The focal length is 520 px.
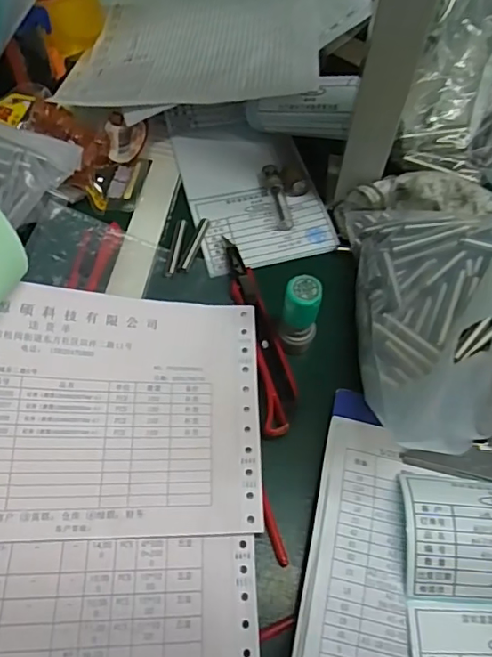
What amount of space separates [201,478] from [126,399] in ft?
0.207

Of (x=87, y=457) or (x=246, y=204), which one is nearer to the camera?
(x=87, y=457)

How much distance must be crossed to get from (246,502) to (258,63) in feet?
1.074

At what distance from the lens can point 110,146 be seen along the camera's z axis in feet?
1.372

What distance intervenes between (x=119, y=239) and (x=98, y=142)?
0.083 meters

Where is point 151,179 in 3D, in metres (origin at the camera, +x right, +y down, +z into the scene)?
(-0.074, -0.118, 0.417)

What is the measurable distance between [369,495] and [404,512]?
0.020 meters

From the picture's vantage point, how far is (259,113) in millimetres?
419

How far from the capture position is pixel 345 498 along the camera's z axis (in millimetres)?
284

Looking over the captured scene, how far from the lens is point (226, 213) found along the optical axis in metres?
0.402

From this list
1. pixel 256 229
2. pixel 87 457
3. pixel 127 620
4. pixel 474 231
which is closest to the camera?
pixel 127 620

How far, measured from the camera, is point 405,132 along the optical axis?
0.397 meters

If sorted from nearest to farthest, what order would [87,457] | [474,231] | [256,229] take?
[87,457]
[474,231]
[256,229]

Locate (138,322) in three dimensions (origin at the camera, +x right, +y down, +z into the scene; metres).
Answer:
(-0.066, -0.004, 0.322)

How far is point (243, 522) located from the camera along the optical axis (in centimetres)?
27.9

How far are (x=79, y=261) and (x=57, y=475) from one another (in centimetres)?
15.0

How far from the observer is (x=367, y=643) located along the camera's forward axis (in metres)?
0.250

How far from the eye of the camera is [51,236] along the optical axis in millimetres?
360

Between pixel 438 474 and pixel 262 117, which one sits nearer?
pixel 438 474

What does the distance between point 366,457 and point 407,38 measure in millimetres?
236

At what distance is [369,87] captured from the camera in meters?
0.310

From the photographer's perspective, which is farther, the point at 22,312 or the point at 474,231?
the point at 474,231

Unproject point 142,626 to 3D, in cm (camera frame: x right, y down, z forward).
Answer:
(-5.1, 14.7, 25.8)
